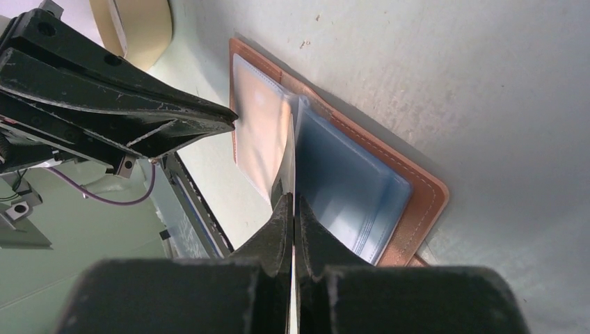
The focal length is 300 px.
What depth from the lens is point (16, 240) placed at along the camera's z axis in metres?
0.801

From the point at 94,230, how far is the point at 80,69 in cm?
163.2

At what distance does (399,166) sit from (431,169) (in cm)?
1.1

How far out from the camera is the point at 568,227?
0.080 metres

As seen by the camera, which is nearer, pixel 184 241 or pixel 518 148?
pixel 518 148

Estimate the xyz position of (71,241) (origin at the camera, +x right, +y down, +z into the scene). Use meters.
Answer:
(-1.103, 0.363, 1.445)

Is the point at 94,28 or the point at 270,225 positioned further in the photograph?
the point at 94,28

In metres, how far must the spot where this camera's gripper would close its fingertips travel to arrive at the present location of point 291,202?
0.017

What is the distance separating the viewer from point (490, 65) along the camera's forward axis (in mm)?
82

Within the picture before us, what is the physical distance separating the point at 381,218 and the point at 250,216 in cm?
18.0

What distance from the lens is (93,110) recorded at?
171 millimetres

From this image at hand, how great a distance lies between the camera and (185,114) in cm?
18.8

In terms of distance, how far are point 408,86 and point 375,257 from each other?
0.075 metres

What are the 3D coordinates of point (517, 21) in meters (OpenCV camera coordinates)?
(0.055, -0.037, 0.075)

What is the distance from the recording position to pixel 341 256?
3.07 inches

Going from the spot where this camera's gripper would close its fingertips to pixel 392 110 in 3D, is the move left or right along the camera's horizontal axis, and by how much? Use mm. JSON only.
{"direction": "right", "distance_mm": 38}

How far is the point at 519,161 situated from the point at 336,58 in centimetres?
7.8

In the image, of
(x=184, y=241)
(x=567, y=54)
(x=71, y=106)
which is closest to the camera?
(x=567, y=54)

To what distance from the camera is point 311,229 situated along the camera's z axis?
0.327 feet

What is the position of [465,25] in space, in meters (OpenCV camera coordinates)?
(0.048, -0.040, 0.084)

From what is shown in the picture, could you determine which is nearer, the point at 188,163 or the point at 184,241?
the point at 188,163

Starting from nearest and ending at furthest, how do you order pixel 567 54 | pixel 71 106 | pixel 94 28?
pixel 567 54 → pixel 71 106 → pixel 94 28

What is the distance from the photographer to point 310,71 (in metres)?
0.144

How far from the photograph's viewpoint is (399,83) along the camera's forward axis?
10.8cm

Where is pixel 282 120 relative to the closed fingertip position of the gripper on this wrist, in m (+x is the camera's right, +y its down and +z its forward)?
(-0.007, -0.042, 0.011)

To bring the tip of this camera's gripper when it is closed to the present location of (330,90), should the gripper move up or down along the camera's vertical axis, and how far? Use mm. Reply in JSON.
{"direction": "up", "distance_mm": 52}

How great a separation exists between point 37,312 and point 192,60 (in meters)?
1.946
